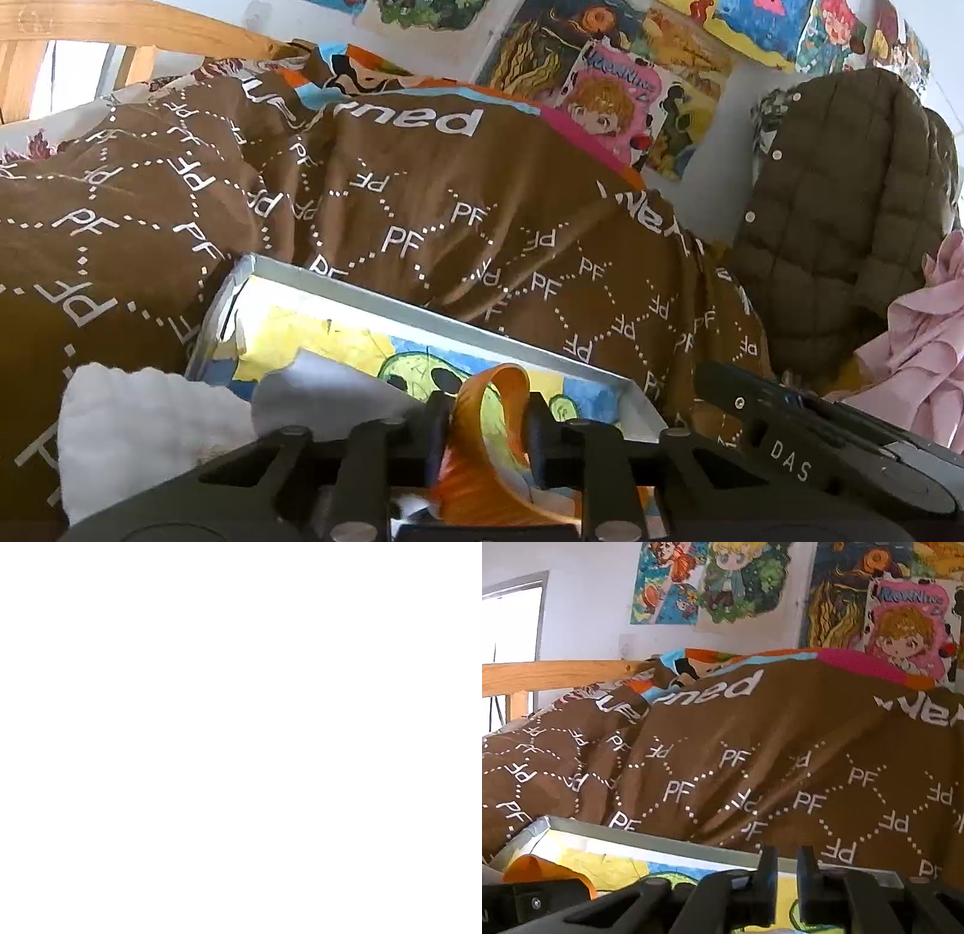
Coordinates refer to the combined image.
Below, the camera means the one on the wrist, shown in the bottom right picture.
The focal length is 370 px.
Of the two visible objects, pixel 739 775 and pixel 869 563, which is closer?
pixel 739 775

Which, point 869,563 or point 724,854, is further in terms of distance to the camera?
point 869,563

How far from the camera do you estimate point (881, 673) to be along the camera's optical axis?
568 mm

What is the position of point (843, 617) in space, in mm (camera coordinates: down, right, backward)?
(-317, 300, -900)

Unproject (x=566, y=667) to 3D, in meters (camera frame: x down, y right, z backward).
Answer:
(-0.146, -0.326, -0.716)

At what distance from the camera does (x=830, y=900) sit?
8.5cm

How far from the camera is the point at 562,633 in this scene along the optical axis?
129.9 cm

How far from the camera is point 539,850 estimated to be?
0.31m

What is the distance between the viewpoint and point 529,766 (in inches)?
15.88

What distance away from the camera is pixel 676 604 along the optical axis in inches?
42.84

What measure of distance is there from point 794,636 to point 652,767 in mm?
648

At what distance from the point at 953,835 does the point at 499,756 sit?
538 mm

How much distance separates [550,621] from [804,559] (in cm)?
98.4

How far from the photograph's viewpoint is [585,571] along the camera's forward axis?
122.4cm

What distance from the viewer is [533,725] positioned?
0.52 metres

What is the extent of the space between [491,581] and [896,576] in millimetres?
1785

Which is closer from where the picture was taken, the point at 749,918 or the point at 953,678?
the point at 749,918
